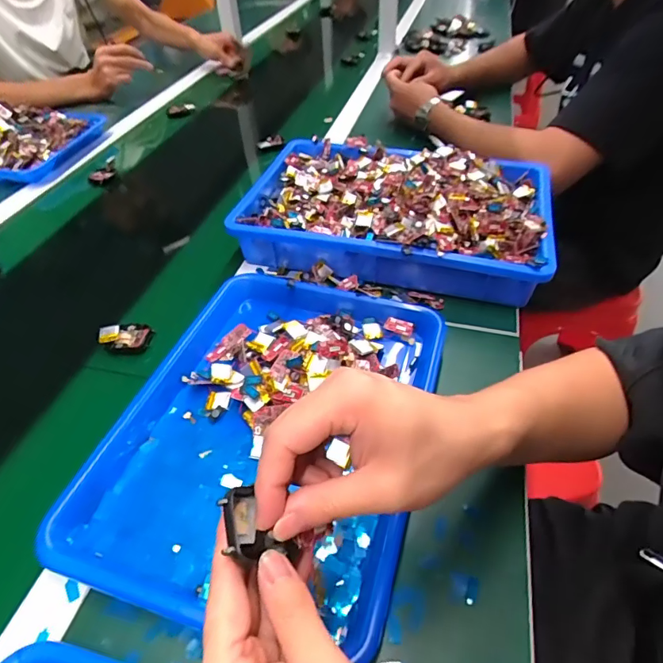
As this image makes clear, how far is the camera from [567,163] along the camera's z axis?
2.042 feet

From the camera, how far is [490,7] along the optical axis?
150.3 centimetres

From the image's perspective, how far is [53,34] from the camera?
1.08 metres

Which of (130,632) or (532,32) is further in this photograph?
(532,32)

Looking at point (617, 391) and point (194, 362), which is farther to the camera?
point (194, 362)

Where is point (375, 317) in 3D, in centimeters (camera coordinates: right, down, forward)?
(4.8, -1.5, 49.9)

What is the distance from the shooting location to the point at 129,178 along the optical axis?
1.22 m

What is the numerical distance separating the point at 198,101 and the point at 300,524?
126.9cm

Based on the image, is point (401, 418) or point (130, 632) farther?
point (130, 632)

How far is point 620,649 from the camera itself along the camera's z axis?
0.36 m

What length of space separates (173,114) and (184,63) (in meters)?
0.40

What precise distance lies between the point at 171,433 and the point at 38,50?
1134 mm

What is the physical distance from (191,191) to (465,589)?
1.26 metres

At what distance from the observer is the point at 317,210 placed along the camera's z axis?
0.59m

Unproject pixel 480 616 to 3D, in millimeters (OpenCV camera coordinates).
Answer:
(100, 192, 308)

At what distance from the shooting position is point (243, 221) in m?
0.54

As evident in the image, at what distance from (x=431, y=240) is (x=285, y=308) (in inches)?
6.94

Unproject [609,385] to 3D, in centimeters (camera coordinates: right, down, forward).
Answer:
(20.0, 3.8, 32.8)

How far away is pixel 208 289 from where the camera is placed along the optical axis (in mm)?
1549

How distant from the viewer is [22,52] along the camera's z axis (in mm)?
1057

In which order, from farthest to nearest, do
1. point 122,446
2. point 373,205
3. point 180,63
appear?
point 180,63 > point 373,205 > point 122,446

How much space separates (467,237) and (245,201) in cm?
28.8

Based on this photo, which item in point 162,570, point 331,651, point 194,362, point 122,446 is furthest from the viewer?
point 194,362
